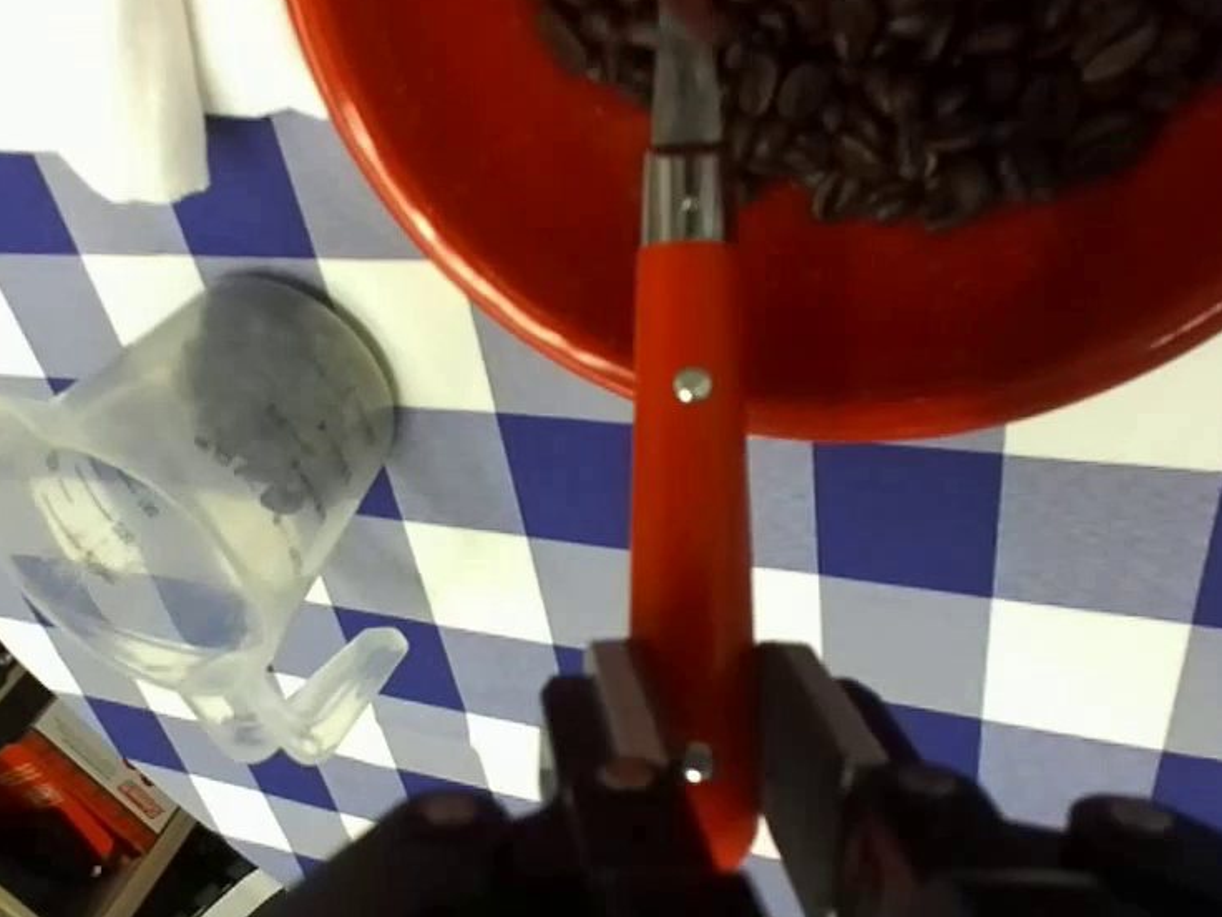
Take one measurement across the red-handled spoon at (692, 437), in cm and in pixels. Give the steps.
Actual size ≈ 1.5 cm
Edge pixels: (635, 439), (746, 436)
Size in pixels = √((746 - 635)² + (439 - 436)²) = 111 px
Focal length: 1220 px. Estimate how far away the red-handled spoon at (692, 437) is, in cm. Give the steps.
Depth = focal length · actual size / size in pixels = 1220 · 1.5 / 111 = 16.5 cm
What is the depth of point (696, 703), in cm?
15.8
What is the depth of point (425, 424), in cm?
32.8
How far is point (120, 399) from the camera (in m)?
0.27
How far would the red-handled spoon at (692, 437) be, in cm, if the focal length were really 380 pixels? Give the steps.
Depth = focal length · actual size / size in pixels = 380 · 1.5 / 111 = 5.1 cm
